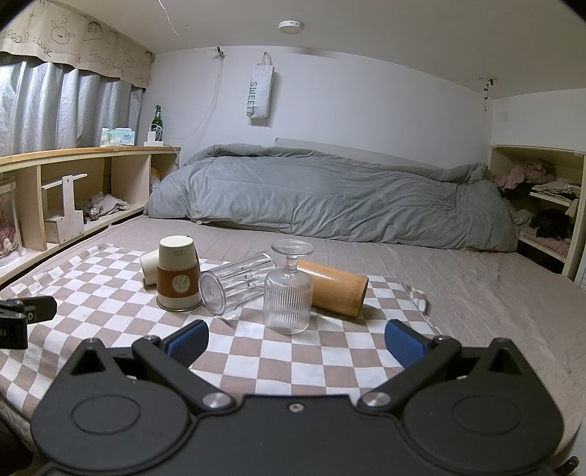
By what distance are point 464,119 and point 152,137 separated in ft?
6.127

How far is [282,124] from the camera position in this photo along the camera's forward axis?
139.8cm

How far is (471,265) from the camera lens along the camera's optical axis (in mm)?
968

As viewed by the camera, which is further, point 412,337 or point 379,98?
point 379,98

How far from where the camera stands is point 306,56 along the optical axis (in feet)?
4.133

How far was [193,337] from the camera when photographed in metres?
0.112

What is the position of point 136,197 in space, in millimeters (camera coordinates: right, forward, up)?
(-810, 1158, 278)

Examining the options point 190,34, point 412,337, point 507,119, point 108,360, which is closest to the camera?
point 108,360

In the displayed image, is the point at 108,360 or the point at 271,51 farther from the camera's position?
the point at 271,51

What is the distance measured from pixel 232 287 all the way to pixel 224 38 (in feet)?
4.833

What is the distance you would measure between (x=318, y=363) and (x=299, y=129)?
1.365 metres

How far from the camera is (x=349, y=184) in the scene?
1261mm

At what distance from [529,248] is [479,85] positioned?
3.374 ft

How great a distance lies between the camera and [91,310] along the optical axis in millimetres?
340

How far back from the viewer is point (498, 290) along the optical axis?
74.9 centimetres

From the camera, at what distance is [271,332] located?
38.1cm

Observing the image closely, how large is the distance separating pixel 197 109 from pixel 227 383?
1.547 metres

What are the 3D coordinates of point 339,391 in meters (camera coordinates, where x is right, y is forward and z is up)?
(0.045, 0.282, -0.158)

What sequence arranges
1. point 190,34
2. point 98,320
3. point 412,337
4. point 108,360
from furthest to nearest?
point 190,34
point 98,320
point 412,337
point 108,360

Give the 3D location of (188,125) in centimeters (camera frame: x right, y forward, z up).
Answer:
(-65.3, 137.8, 75.2)

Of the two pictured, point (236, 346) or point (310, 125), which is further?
point (310, 125)

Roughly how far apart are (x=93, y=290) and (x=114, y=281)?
5.1 centimetres

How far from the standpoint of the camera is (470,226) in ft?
3.831
